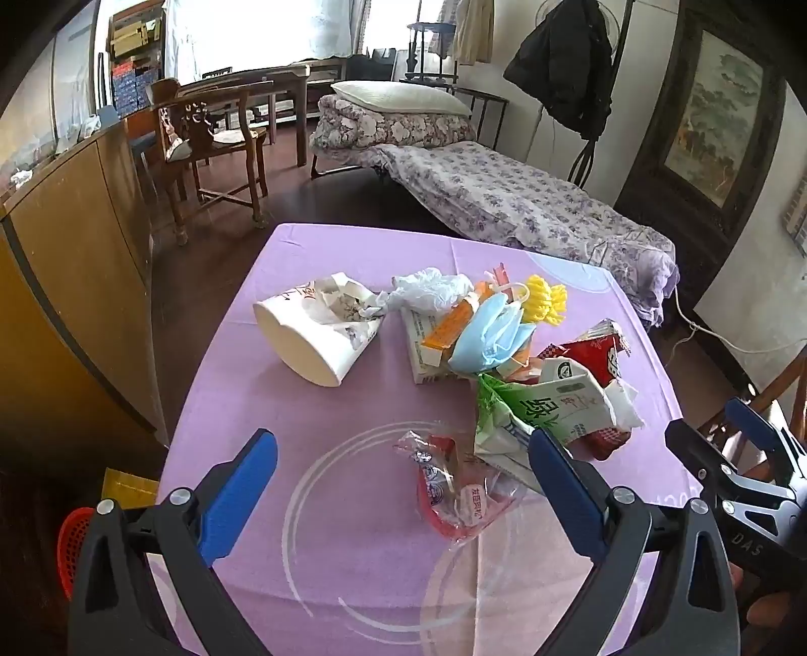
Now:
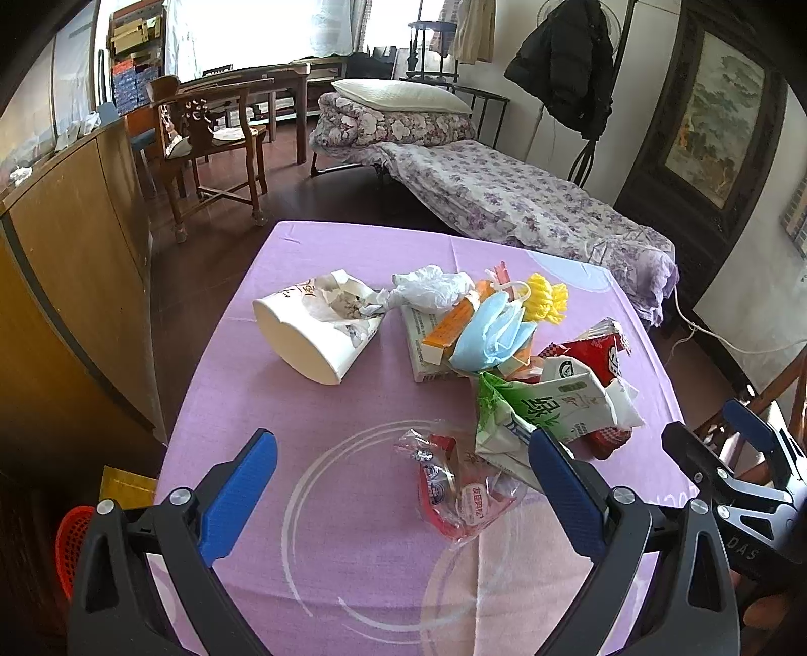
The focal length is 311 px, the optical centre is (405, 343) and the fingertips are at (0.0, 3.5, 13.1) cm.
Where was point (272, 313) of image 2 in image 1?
[272, 315]
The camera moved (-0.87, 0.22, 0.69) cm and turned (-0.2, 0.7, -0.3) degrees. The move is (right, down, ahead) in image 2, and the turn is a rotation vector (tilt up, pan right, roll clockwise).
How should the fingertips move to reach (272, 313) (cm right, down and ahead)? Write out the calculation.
Same point in image 1: (272, 315)
Lens distortion: small
Without the rotation = (272, 315) rotated by (0.2, -0.7, 0.3) degrees = (268, 313)
Parallax in x = 268 - 272 = -4 px, too small to triangulate
Estimated depth ~ 19.9 cm
Right of the camera ~ -9.1 cm
Down from the camera ~ -2.1 cm
Offset = (right, down, depth) - fingertips = (-9.1, -2.1, 19.9) - (0.0, 3.5, 13.1) = (-9.1, -5.6, 6.8) cm
Is that point where the fingertips would close? no
